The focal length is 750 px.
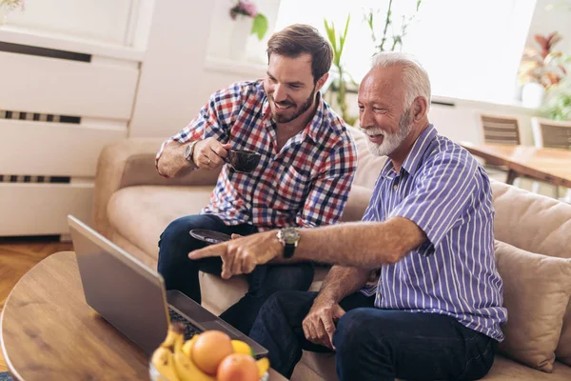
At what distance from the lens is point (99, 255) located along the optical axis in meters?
1.61

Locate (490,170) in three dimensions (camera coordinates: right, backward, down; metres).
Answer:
(1.36, -4.97, -0.14)

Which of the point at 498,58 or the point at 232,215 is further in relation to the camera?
the point at 498,58

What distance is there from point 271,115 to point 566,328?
3.56ft

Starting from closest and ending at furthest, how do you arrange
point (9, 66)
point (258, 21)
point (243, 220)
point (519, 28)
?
point (243, 220) < point (9, 66) < point (258, 21) < point (519, 28)

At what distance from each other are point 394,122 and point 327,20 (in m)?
3.07

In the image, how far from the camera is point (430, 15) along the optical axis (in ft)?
17.9

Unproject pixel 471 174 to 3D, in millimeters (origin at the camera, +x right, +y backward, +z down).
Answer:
(442, -1775, -37)

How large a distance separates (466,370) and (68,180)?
7.46 ft

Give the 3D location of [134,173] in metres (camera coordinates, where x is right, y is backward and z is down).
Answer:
(-0.62, -3.06, -0.07)

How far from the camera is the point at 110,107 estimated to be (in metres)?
3.44

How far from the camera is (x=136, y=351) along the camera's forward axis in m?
1.57

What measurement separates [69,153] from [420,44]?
3.01 meters

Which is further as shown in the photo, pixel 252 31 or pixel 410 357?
pixel 252 31

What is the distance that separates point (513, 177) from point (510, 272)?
2444 mm

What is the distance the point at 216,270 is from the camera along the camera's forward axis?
7.63 feet

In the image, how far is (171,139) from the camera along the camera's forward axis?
8.18ft

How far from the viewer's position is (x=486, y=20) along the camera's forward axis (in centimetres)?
573

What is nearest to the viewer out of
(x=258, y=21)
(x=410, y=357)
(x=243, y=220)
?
(x=410, y=357)

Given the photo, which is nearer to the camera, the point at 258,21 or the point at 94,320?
the point at 94,320

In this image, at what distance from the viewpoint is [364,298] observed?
208cm

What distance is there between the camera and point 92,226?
10.7ft

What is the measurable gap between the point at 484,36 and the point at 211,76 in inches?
111
